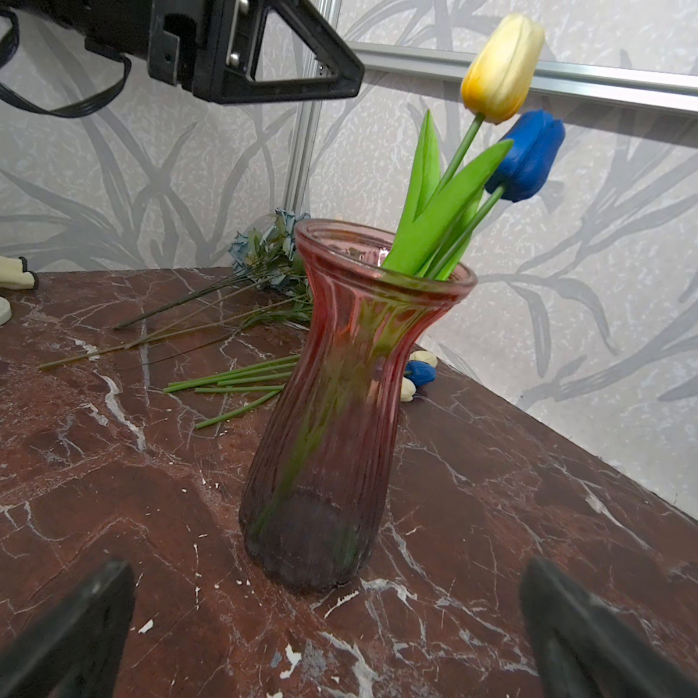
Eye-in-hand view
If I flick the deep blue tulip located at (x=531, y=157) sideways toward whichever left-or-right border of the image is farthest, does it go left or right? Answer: left
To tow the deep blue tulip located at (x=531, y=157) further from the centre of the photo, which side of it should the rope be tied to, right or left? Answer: right
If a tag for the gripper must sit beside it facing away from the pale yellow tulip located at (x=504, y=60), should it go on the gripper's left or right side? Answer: left
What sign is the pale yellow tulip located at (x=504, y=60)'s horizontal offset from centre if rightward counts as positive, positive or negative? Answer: positive
